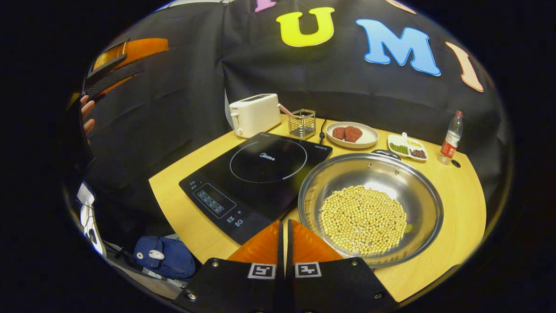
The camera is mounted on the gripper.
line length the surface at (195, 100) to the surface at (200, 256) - 103 cm.
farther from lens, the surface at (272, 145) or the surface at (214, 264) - The surface at (272, 145).
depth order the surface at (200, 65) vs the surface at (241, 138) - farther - The surface at (200, 65).
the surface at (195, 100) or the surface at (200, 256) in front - The surface at (200, 256).
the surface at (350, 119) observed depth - 66 cm.
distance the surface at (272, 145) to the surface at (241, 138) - 23 cm.
